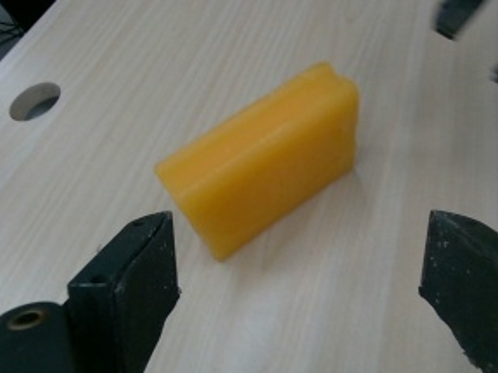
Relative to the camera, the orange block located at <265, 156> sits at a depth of 183 millimeters.
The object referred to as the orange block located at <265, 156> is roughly 105 millimeters long.
